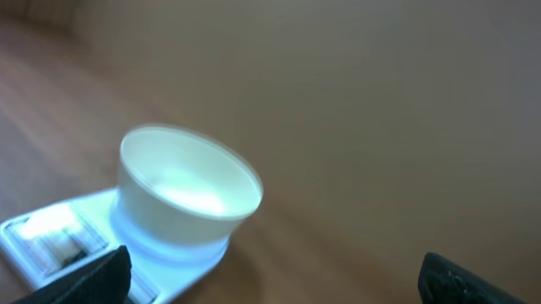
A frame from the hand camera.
In the depth comparison of the spot at pixel 22,249 and the spot at pixel 76,59, the closer one is the spot at pixel 22,249.
The camera is separated from the spot at pixel 23,86 by 504 mm.
The z-distance from the camera to the spot at pixel 1,20 is 693 mm.
The camera is separated from the spot at pixel 264,138 by 679 mm.
The spot at pixel 140,60 sits 808 mm from the camera.
From the look of it, the spot at pixel 278,236 is 501 mm from the camera.
A straight line from the spot at pixel 1,20 to the spot at pixel 23,86 would be 334 mm long.
